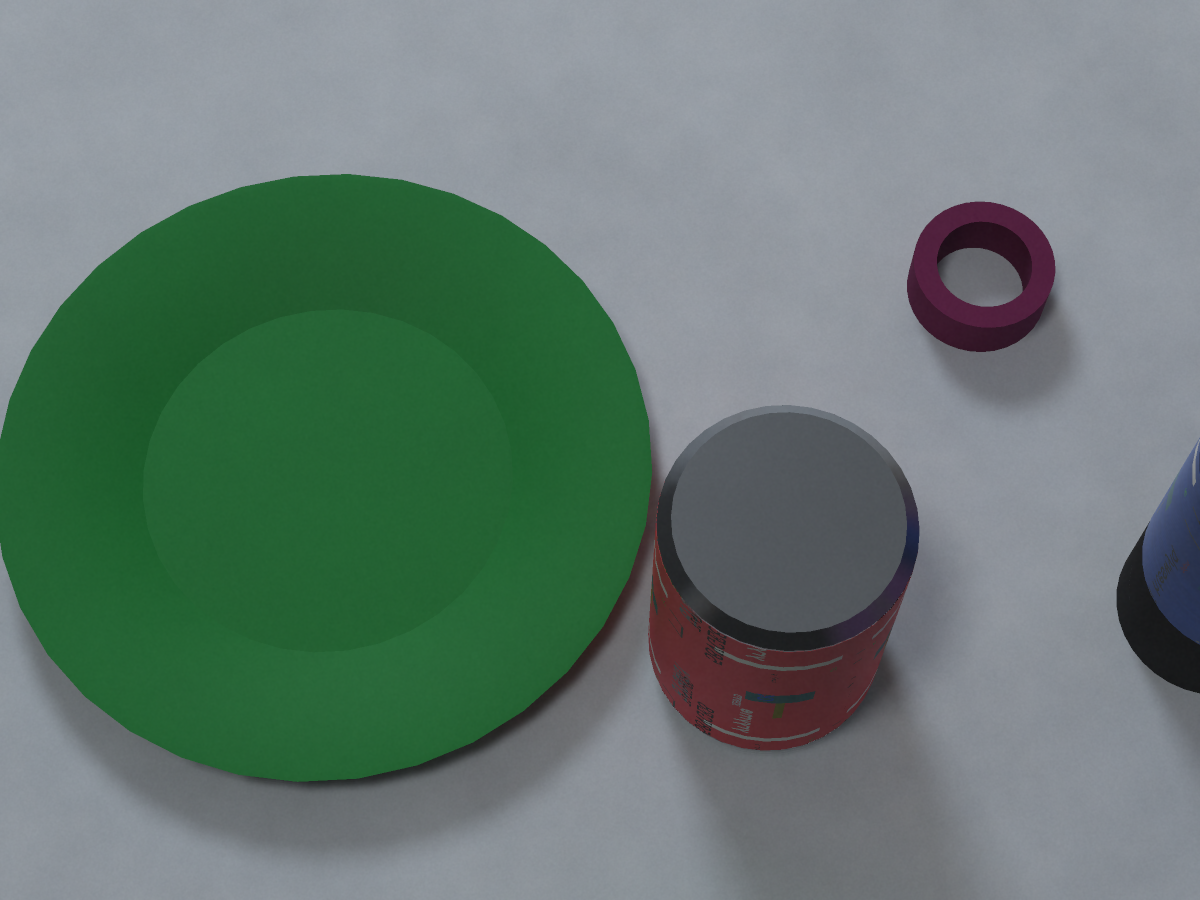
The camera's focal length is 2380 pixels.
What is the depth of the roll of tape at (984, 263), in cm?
81.5
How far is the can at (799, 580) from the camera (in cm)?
66.8
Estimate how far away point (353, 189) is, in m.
0.81
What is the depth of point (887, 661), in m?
0.77
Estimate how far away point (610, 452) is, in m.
0.78
